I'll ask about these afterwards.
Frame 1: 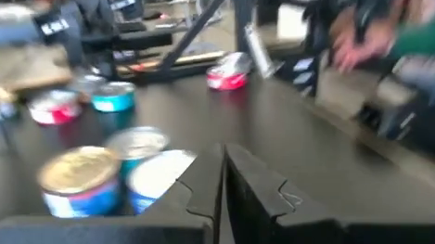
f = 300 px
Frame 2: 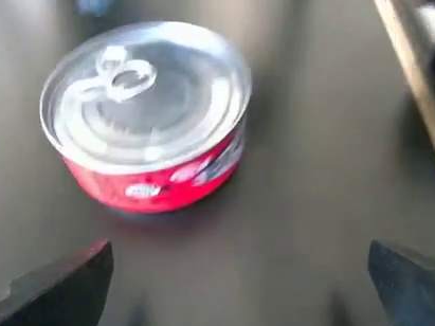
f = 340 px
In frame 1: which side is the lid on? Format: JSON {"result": "left"}
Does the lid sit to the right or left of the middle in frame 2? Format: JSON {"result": "left"}
